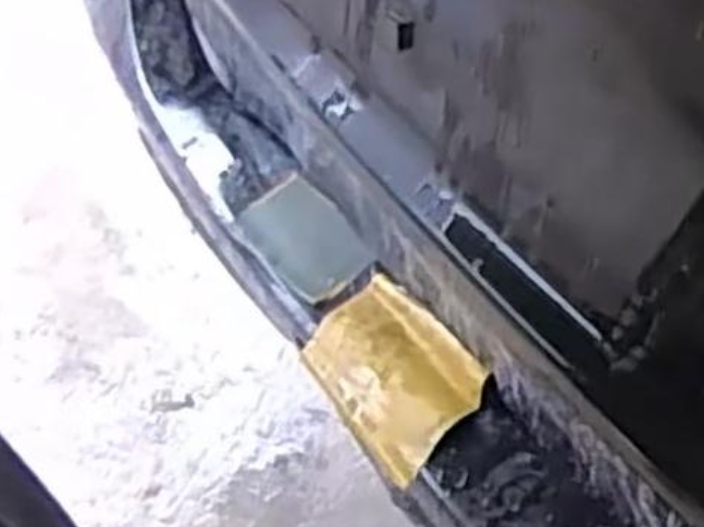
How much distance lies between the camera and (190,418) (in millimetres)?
1601

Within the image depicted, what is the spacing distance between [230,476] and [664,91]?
46.68 inches

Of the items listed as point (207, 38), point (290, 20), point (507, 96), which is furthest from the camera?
point (207, 38)

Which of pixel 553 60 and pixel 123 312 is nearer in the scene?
pixel 553 60

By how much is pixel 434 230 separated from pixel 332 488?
969 millimetres

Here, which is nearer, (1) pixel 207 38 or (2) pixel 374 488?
(1) pixel 207 38

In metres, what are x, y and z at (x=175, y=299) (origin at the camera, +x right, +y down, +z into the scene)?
(-0.256, 0.053, 1.727)

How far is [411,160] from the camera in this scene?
597mm

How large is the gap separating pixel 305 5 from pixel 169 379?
107.2cm

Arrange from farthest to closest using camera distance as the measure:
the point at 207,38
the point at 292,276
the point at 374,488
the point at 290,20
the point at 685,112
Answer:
the point at 374,488 → the point at 207,38 → the point at 292,276 → the point at 290,20 → the point at 685,112

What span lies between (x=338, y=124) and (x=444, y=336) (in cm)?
21.5

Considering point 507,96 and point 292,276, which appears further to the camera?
point 292,276

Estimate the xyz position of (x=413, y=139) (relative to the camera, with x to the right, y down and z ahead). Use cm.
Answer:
(3.2, -6.4, 59.6)

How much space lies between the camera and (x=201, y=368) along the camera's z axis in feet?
5.407

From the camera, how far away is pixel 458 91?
55.7 cm

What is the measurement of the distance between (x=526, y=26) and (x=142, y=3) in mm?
620

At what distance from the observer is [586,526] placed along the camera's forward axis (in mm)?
708

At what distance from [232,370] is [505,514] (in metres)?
0.947

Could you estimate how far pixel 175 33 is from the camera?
3.382 feet

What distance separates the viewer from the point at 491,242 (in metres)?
0.553

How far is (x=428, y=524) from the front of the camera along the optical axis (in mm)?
819

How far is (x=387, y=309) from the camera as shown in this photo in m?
0.830

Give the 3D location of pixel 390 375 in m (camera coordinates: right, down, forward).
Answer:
(0.027, 0.079, 0.803)
